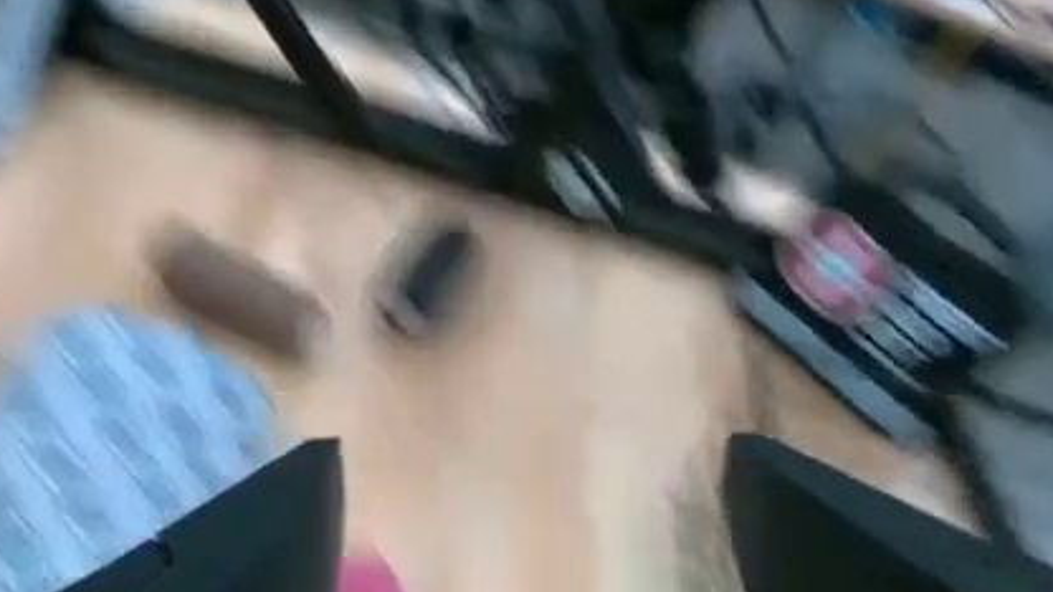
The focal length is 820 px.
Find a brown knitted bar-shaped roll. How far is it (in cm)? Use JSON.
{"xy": [221, 284], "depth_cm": 46.4}
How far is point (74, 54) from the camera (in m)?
0.60
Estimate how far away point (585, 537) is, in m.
0.46
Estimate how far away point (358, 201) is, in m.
0.59
